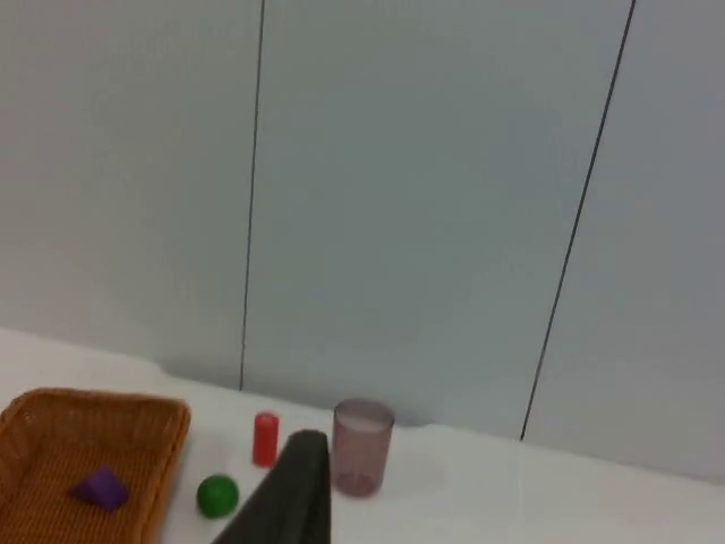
What's the grasp width for the purple block located at [101, 487]?
[A] 1.4 cm
[B] 4.8 cm
[C] 2.6 cm
B

how far away is the basket located at [68, 411] from the purple block located at [101, 487]
[A] 25.9 cm
[B] 12.9 cm
B

